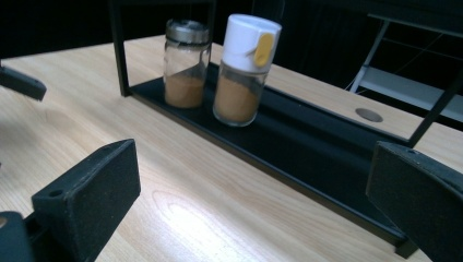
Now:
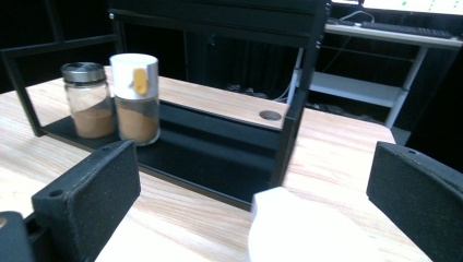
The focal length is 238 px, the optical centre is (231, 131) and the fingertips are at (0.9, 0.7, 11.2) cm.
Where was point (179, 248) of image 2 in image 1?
out of view
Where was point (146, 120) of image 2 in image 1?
[251, 98]
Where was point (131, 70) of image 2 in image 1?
[258, 34]
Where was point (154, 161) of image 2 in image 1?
[253, 146]
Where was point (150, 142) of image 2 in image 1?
[245, 124]
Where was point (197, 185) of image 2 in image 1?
[308, 186]
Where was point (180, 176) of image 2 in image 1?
[287, 171]
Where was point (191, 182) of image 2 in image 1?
[301, 182]
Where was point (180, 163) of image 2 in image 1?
[282, 155]
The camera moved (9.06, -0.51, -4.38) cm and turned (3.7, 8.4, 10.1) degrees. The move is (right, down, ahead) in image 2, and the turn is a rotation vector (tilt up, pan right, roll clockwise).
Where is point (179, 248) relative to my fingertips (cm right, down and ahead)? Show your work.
Same point in image 1: out of view, so can't triangulate
Depth ≈ 21.5 cm
Right of the camera = (x − centre x) × depth ÷ focal length = (179 − 231) × 21.5 ÷ 238 = -4.7 cm
Down from the camera = (y − centre y) × depth ÷ focal length = (248 − 131) × 21.5 ÷ 238 = 10.6 cm
From the fingertips = (right, down, depth) − fingertips = (-4.7, 10.6, 21.5) − (0.9, 0.7, 11.2) = (-5.6, 9.9, 10.3) cm
Would the fingertips close on that exact spot? no
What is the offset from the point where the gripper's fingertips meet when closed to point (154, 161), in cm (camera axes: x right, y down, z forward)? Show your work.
Same point in image 1: (253, 146)
Lens distortion: small
Corrected for the turn = (253, 146) rotated by (-3.7, -8.4, -10.1) degrees = (222, 160)
Shift in x = 222 − 154 = 68 px
Pixels from centre = 222 − 231 = -9 px
Depth = (focal length × move right − pixels from centre × move ahead) ÷ shift = (238 × 9.06 − (-9) × (-4.38)) ÷ 68 = (2156.28 − 39.42) ÷ 68 = 2116.86 ÷ 68 = 31.1 cm
Right of the camera = (x − centre x) × depth ÷ focal length = (154 − 231) × 31.1 ÷ 238 = -10.1 cm
Down from the camera = (y − centre y) × depth ÷ focal length = (161 − 131) × 31.1 ÷ 238 = 3.9 cm
From the fingertips = (right, down, depth) − fingertips = (-10.1, 3.9, 31.1) − (0.9, 0.7, 11.2) = (-11.0, 3.2, 19.9) cm
Would the fingertips close on that exact spot? no
